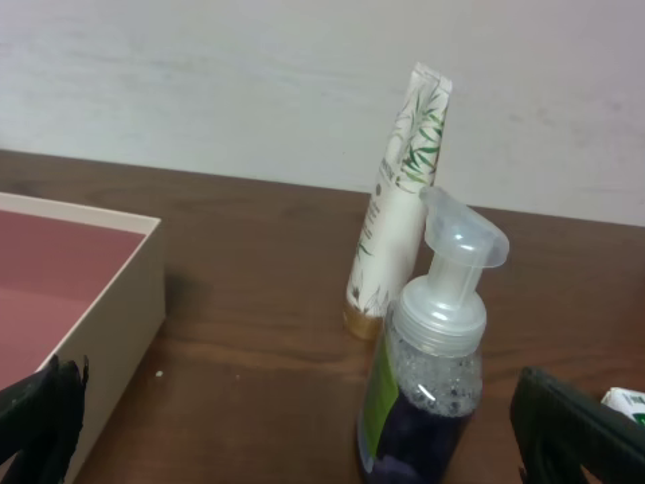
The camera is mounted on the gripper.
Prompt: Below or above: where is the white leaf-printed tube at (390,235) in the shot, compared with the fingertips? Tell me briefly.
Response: The white leaf-printed tube at (390,235) appears above the fingertips in the shot.

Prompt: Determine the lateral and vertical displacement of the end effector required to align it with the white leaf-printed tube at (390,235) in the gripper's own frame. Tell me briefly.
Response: Move 65mm right and 54mm down.

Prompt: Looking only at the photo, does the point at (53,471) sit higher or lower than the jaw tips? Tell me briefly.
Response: In the photo, the point at (53,471) appears lower than the jaw tips.

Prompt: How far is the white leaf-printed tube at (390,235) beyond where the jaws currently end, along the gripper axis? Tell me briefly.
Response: 210mm more.

